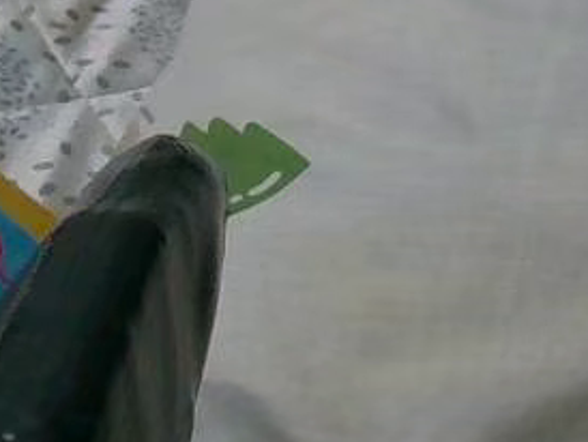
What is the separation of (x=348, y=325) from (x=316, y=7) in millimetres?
117

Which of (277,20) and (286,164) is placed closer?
(286,164)

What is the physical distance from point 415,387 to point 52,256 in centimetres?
10.2

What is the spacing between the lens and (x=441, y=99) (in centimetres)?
20.4

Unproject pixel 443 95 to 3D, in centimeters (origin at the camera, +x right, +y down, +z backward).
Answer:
(3.6, -3.0, -20.6)

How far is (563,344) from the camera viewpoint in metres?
0.157

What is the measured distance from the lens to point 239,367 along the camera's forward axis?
0.566 ft

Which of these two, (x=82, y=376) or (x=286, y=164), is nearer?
(x=82, y=376)

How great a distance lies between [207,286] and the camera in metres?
0.097

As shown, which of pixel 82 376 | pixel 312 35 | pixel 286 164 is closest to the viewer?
pixel 82 376

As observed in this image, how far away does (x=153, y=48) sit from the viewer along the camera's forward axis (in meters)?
0.436

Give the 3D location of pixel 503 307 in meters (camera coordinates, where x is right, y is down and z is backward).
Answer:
(0.040, 0.016, -0.164)

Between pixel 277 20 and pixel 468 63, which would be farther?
pixel 277 20

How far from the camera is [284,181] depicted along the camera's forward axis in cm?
20.2

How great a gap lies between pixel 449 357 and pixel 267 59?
0.373 feet

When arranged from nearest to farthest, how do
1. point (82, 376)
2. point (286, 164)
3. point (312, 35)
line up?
1. point (82, 376)
2. point (286, 164)
3. point (312, 35)

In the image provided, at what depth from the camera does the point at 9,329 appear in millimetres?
65

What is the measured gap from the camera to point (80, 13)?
0.444 meters

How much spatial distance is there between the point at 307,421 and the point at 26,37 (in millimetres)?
314

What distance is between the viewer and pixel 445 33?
22.2 centimetres

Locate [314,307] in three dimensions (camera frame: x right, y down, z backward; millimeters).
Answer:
(4, 17, -175)

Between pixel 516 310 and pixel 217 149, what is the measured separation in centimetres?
9.1

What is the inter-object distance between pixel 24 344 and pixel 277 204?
0.440ft
